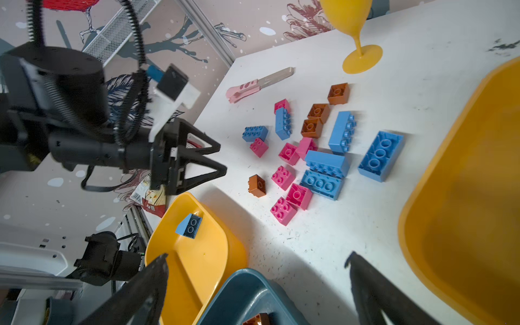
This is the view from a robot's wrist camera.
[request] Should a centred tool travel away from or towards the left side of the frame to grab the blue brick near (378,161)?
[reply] Away from.
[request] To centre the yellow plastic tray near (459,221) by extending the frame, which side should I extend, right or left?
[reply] Right.
